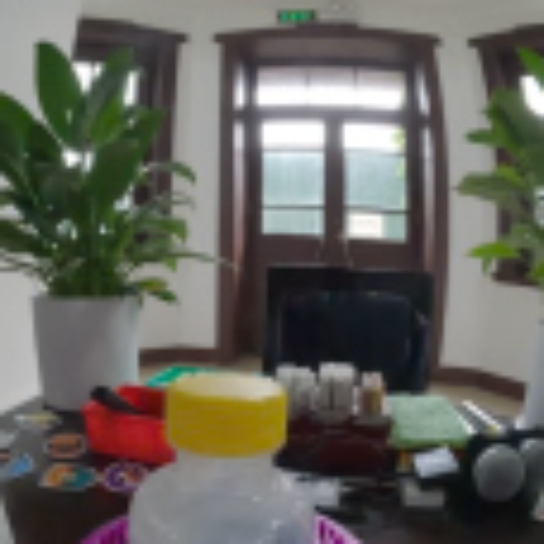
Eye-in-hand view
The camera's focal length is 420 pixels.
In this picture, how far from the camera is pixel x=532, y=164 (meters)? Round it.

Pixel x=532, y=164 sits about 0.44m away.

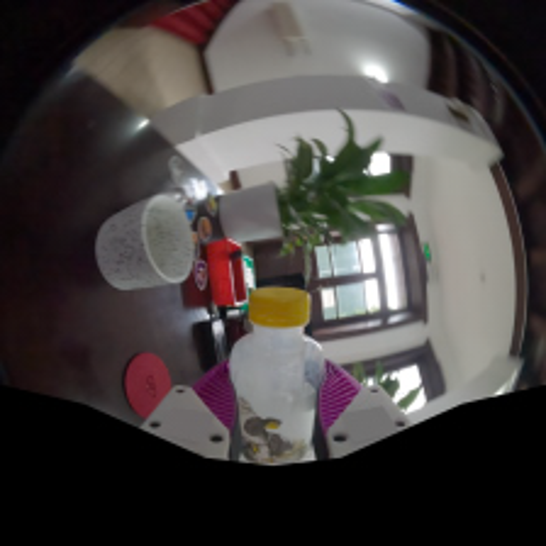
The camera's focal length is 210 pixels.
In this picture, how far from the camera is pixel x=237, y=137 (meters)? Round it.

Pixel x=237, y=137 sits about 1.03m away.

